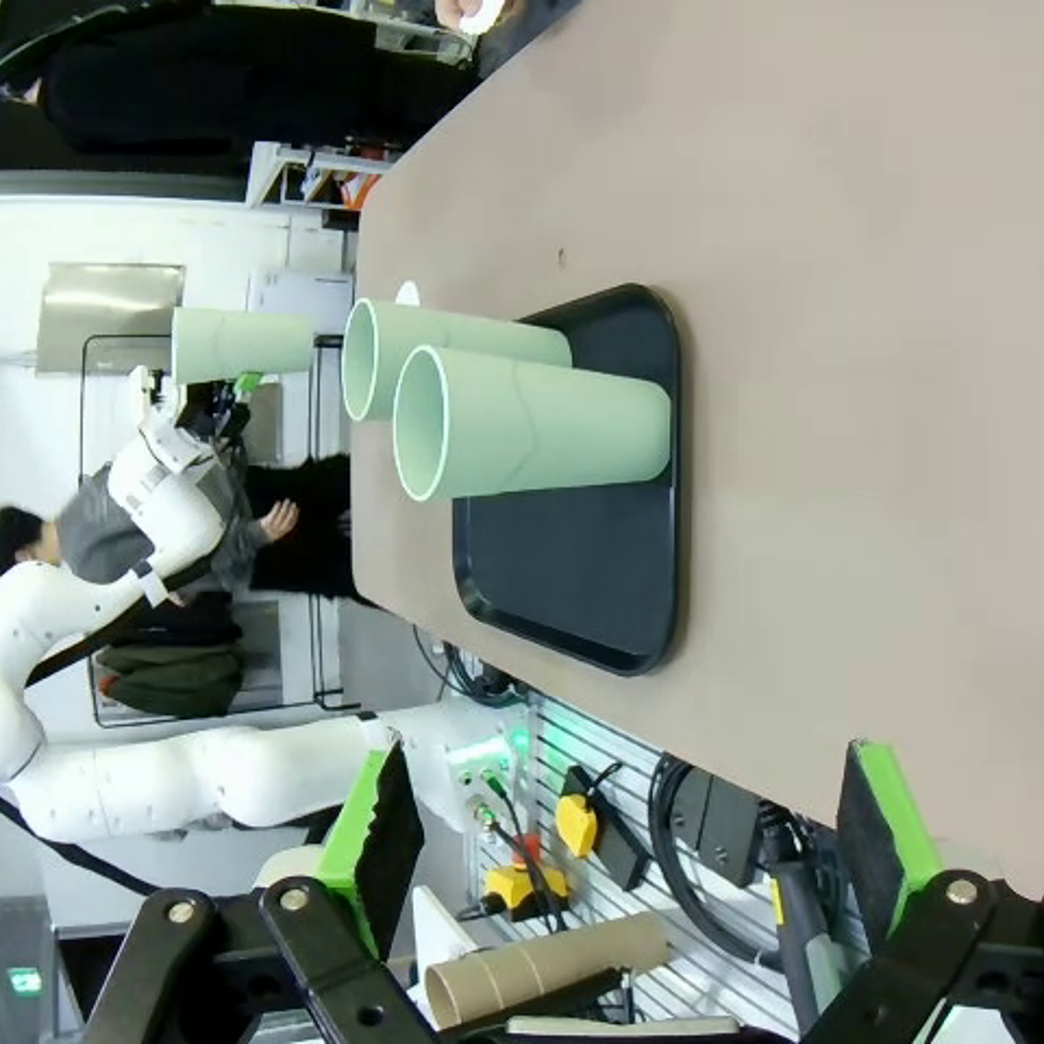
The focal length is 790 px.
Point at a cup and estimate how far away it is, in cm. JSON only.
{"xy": [486, 425], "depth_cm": 40.7}
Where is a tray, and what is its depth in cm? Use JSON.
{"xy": [568, 570], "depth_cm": 61.2}
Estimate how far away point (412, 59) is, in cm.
213.3
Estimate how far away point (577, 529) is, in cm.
59.6
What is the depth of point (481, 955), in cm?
68.2
